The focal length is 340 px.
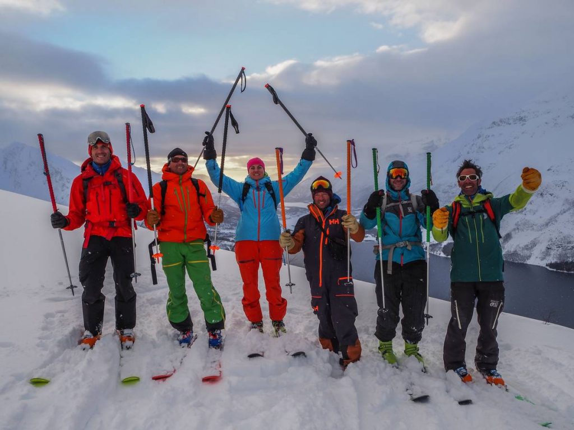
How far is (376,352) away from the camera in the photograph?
4848 mm

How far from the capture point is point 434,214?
418 cm

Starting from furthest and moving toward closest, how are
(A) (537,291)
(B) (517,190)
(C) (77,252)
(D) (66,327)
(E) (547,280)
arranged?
1. (E) (547,280)
2. (A) (537,291)
3. (C) (77,252)
4. (D) (66,327)
5. (B) (517,190)

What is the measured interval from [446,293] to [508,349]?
58017 millimetres

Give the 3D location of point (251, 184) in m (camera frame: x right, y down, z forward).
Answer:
(-0.53, -0.46, 5.14)

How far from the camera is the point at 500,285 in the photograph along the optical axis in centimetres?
427

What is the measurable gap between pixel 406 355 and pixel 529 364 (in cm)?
176

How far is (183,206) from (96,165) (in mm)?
1253

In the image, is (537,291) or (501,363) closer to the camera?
(501,363)

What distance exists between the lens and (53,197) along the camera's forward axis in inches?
195

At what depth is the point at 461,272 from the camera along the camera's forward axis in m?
4.31

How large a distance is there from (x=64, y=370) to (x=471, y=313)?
4859mm

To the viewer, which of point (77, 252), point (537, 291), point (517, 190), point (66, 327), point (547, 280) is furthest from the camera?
point (547, 280)

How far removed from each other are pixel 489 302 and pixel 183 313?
3.98m

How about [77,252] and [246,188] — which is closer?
[246,188]

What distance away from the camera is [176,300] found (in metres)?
4.69

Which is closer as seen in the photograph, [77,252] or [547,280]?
[77,252]

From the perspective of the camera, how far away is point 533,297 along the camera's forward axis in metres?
56.2

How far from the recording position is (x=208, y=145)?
5219 mm

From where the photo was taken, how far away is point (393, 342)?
17.5 feet

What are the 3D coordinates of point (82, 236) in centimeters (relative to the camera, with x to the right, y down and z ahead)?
(-599, 63, 1005)

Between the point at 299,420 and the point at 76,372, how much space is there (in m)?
2.46

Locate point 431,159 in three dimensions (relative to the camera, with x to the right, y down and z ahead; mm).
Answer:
(2054, -794, 4891)
